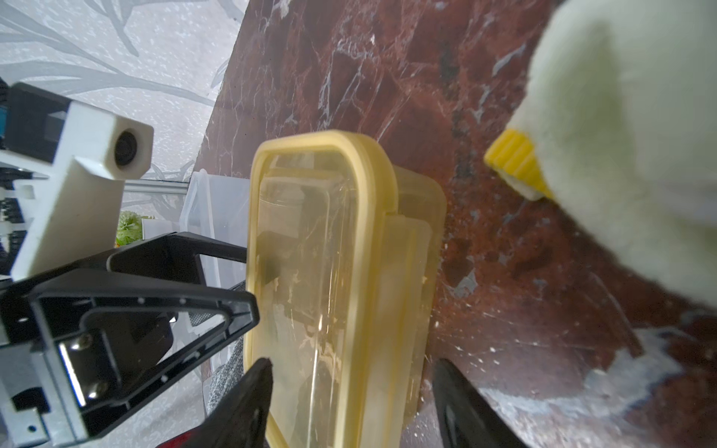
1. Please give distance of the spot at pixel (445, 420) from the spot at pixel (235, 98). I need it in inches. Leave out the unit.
18.4
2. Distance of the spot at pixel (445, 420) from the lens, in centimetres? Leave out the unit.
8.4
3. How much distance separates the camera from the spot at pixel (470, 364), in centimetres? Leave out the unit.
13.1
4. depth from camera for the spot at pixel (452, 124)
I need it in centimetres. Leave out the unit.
13.7
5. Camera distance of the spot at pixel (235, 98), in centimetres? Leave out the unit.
41.1
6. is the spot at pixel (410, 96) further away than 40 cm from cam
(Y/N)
N
